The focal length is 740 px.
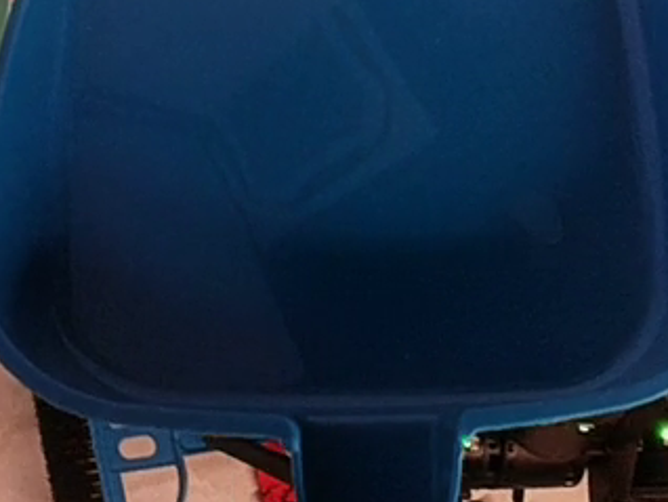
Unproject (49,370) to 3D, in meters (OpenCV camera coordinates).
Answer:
(-0.036, 0.016, 0.089)

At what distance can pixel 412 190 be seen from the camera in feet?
0.404

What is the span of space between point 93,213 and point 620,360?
3.51 inches

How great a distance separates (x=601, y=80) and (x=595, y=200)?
0.079ft

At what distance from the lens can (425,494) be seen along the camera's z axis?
0.082 metres

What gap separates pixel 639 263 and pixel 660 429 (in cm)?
29.8

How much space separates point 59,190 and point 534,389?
0.084 meters

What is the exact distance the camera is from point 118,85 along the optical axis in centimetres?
12.7

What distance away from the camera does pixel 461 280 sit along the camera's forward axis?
119 mm

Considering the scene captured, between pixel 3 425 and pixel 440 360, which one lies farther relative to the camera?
pixel 3 425

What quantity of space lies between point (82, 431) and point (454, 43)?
13.29 inches

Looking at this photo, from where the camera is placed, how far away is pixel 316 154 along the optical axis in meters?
0.125

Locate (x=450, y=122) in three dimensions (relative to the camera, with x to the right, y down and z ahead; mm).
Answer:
(20, -22, 127)

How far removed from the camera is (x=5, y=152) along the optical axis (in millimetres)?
102

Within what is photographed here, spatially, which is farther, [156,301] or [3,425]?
[3,425]

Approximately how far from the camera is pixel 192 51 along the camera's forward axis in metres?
0.129

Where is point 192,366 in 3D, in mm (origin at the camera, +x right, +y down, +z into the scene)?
(-22, 18, 113)

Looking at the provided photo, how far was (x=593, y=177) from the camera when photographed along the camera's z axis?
0.124 m

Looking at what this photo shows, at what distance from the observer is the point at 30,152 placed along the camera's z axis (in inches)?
4.38
